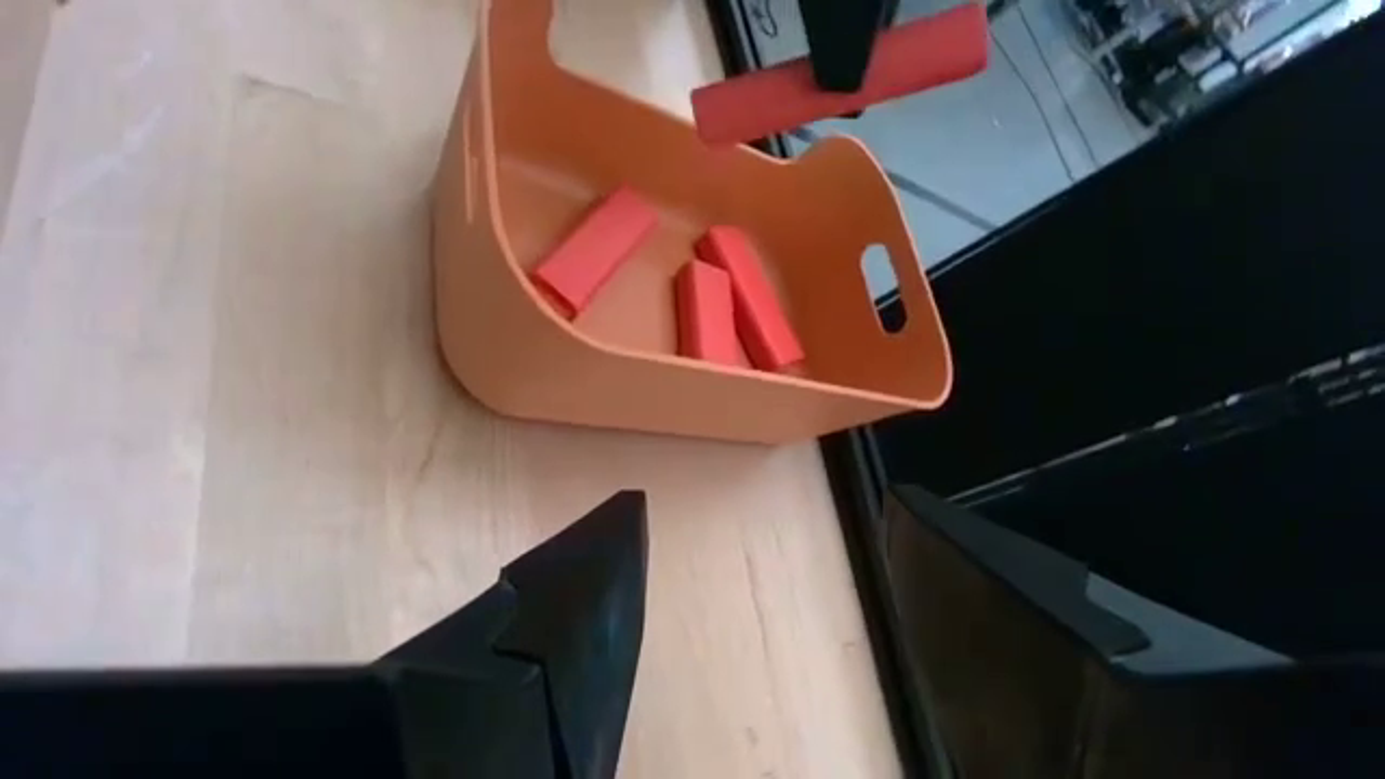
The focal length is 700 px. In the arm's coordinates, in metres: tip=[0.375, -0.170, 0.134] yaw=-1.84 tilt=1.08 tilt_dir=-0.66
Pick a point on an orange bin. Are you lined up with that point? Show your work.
Orange bin: at (555, 139)
Where the gripper would land, going straight down: (455, 671)
Error right in the picture ≈ -0.009 m (as if seen from straight overhead; perspective puts the point's pixel right of the landing spot)
Error up in the picture ≈ 0.203 m
Picture right, in the arm's axes = (cos(yaw), sin(yaw)) = (cos(-1.84), sin(-1.84)) = (-0.266, -0.964)
Picture up, in the arm's axes = (-sin(yaw), cos(yaw)) = (0.964, -0.266)
Move = error right × picture right + error up × picture up = -0.009 × (-0.266, -0.964) + 0.203 × (0.964, -0.266) = (0.198, -0.045) m
New position = tip + move = (0.375, -0.170) + (0.198, -0.045) = (0.573, -0.215) m
Distance to move = √(0.198² + (-0.045)²) = 0.203 m
Lined up (within 0.02 m)? 0.203 ≥ 0.02, so no
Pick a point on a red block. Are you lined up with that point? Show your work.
Red block: at (578, 267)
Where the gripper would land, going straight down: (455, 671)
Error right in the picture ≈ 0.012 m
Error up in the picture ≈ 0.151 m
Picture right, in the arm's axes = (cos(yaw), sin(yaw)) = (cos(-1.84), sin(-1.84)) = (-0.266, -0.964)
Picture up, in the arm's axes = (-sin(yaw), cos(yaw)) = (0.964, -0.266)
Move = error right × picture right + error up × picture up = 0.012 × (-0.266, -0.964) + 0.151 × (0.964, -0.266) = (0.142, -0.052) m
New position = tip + move = (0.375, -0.170) + (0.142, -0.052) = (0.517, -0.222) m
Distance to move = √(0.142² + (-0.052)²) = 0.151 m
Lined up (within 0.02 m)? 0.151 ≥ 0.02, so no
